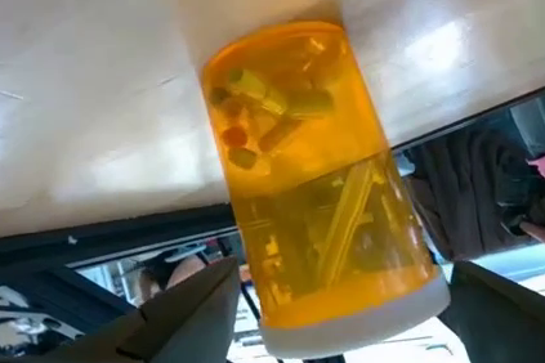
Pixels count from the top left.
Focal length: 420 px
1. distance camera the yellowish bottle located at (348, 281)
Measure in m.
~0.082 meters
